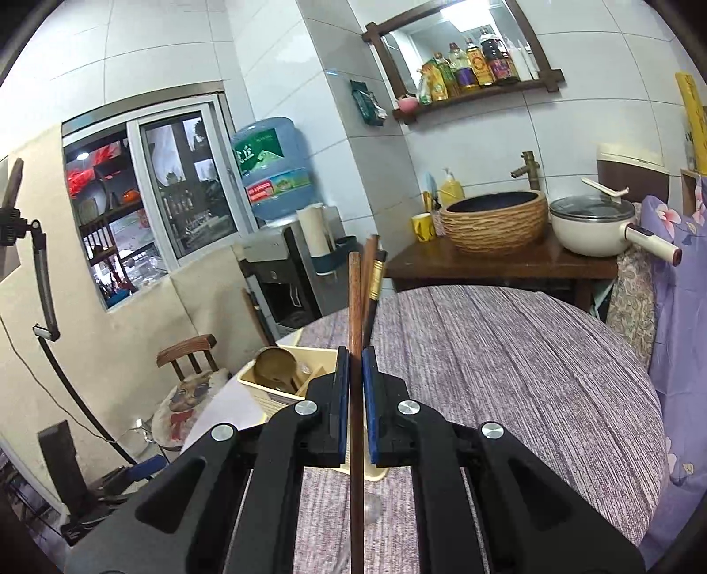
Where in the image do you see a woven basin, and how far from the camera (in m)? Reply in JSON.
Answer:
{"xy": [496, 220], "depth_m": 0.660}

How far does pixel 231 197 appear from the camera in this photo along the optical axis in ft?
3.523

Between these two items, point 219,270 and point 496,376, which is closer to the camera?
point 496,376

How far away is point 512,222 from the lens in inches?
25.44

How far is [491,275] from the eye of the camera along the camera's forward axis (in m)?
0.696

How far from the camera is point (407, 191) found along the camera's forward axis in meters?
1.123

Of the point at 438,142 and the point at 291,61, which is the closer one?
the point at 291,61

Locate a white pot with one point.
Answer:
(596, 229)

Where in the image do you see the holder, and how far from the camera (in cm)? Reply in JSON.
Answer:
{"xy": [282, 383], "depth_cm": 28.7}

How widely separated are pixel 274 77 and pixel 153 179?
67.2 cm

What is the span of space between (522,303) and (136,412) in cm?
127.9

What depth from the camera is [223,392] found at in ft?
1.671

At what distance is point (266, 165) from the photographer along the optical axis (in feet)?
2.821

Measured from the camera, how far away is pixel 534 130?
0.749 m

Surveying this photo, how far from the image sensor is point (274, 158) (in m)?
0.859

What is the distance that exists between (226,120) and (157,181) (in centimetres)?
42.7

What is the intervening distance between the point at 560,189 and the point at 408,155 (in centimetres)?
69.7

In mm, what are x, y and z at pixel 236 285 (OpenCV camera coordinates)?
(-499, 2, 1081)

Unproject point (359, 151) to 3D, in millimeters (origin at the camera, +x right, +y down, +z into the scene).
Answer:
(21, -489, 906)

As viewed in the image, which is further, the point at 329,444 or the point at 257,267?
the point at 257,267
